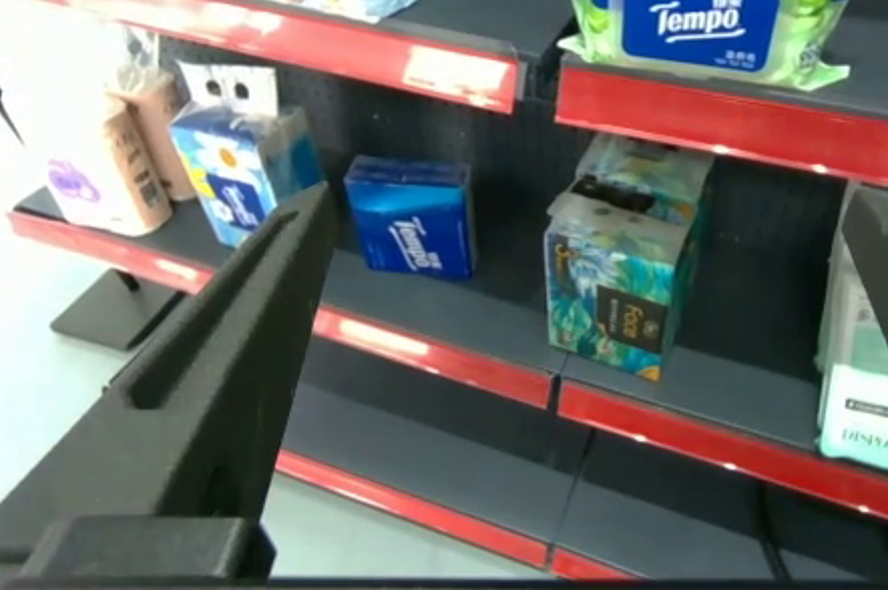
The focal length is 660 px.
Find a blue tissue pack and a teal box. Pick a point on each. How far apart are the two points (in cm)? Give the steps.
Blue tissue pack: pixel (410, 195), depth ≈ 77.3 cm
Teal box: pixel (250, 155), depth ≈ 77.6 cm
Gap in the image plane ≈ 19.8 cm
Depth gap = 77.6 - 77.3 = 0.3 cm
Distance = √(gap in the image plane² + depth gap²) = √(19.8² + 0.3²) = 19.8 cm
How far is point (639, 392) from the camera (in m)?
0.72
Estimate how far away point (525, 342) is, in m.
0.78
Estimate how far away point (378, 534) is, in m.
1.17
